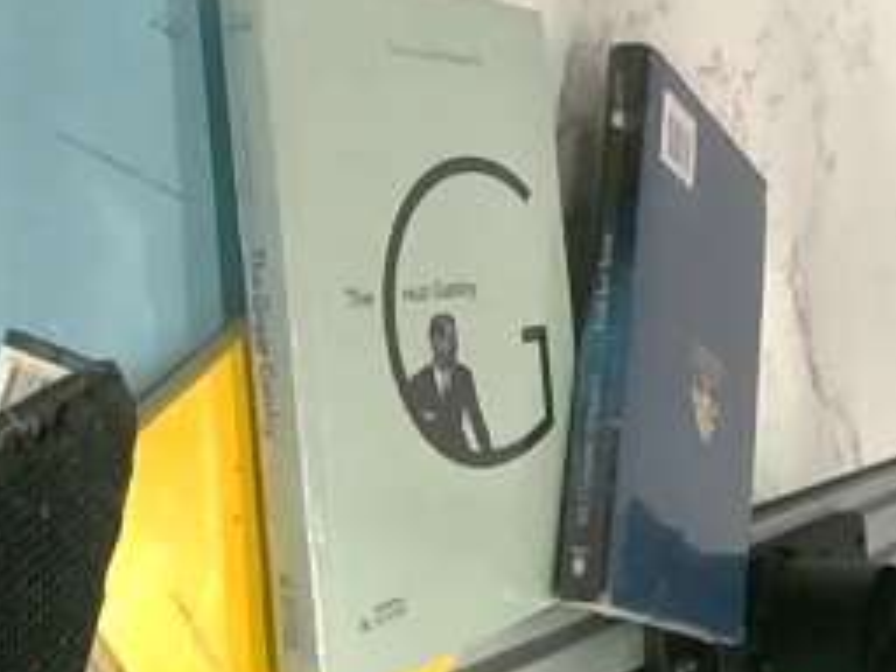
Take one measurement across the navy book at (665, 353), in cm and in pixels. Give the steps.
True size ≈ 21.9 cm
Opposite edges: (649, 621), (682, 76)
Size in the image = √((682 − 649)² + (621 − 76)²) = 546 px
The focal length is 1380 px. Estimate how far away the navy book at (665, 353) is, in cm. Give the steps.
Depth = focal length × true size / size in the image = 1380 × 21.9 / 546 = 55.4 cm
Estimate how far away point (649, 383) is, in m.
0.52
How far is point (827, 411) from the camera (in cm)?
74.2
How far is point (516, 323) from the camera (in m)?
0.48
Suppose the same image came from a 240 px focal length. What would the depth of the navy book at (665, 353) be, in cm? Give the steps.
Depth = focal length × true size / size in the image = 240 × 21.9 / 546 = 9.6 cm
